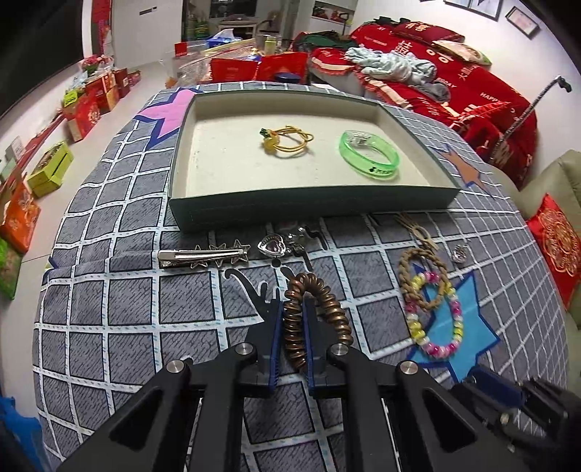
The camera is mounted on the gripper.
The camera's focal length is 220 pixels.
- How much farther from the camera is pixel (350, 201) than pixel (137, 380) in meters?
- approx. 0.083 metres
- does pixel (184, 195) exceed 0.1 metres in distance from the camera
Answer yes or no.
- yes
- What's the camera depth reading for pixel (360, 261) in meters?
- approx. 0.165 metres
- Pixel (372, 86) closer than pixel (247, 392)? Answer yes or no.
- no
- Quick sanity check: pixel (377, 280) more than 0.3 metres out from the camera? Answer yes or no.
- no
